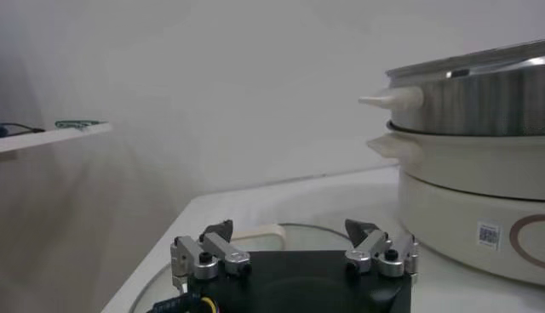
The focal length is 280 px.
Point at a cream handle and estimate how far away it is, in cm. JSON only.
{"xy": [404, 98], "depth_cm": 29.5}
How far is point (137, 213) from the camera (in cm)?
71.5
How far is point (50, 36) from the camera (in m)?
0.623
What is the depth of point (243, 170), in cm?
68.9
